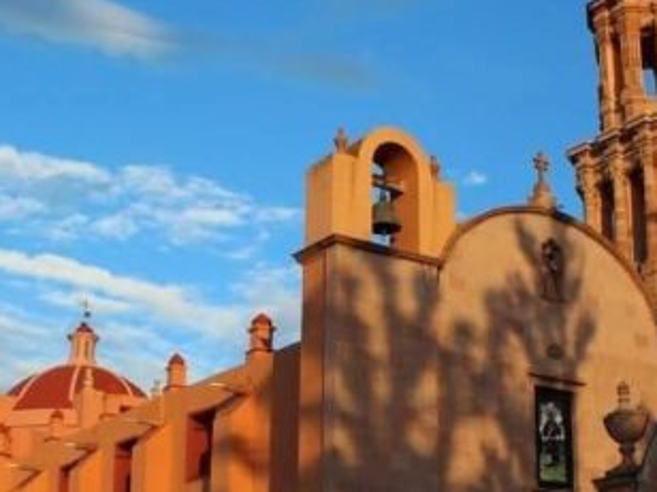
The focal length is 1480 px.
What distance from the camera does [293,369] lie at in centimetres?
2463

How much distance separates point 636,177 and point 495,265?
57.6 feet

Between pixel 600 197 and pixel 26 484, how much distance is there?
60.9 feet

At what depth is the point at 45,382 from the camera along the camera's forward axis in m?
45.0

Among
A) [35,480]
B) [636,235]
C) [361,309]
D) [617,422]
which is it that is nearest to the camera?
[617,422]

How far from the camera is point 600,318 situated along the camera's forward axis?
87.0 feet

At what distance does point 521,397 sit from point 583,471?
182 centimetres

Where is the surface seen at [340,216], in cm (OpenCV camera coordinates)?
(19, -47, 2326)

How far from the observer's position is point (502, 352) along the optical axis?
2487 cm

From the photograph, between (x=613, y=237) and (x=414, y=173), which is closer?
(x=414, y=173)

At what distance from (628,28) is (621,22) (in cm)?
34

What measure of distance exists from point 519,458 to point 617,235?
18.9 m

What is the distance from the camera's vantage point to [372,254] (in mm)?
23467

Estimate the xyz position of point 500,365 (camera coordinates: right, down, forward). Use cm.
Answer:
(289, 201, 2477)

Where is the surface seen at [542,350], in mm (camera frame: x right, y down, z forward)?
(3717, 1812, 25516)

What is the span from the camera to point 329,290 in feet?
74.7

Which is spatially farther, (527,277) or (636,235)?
(636,235)

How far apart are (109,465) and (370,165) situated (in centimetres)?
1077

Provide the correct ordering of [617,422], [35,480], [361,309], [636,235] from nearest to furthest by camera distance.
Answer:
[617,422] < [361,309] < [35,480] < [636,235]

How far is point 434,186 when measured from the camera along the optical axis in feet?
81.9

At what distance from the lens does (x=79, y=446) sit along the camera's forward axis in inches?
1292

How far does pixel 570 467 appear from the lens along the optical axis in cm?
2536
